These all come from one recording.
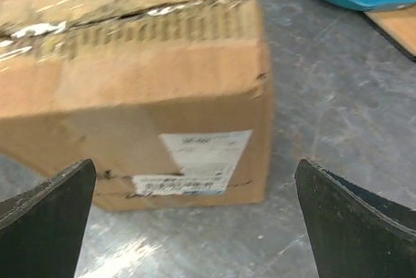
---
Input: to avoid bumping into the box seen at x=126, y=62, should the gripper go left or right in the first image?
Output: right
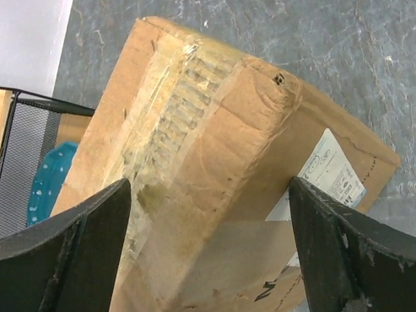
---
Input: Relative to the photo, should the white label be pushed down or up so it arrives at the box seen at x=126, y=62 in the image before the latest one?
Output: up
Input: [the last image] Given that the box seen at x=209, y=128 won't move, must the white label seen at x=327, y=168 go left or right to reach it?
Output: left
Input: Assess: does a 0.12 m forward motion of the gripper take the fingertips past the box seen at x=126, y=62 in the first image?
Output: yes
